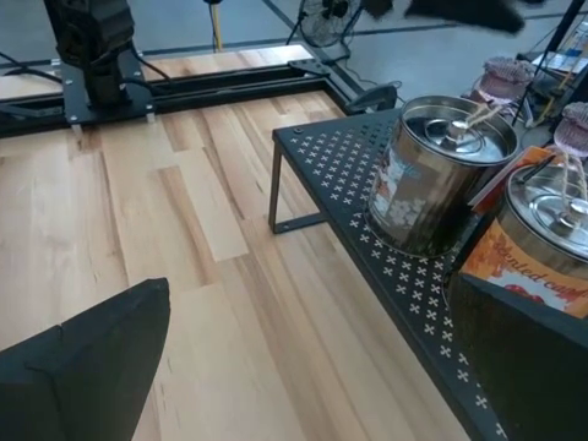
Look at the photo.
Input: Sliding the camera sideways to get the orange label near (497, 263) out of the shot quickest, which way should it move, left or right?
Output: left
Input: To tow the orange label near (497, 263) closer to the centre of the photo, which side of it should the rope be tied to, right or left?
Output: left
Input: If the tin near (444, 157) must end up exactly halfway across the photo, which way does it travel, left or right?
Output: left
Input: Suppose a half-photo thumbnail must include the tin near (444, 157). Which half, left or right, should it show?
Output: right
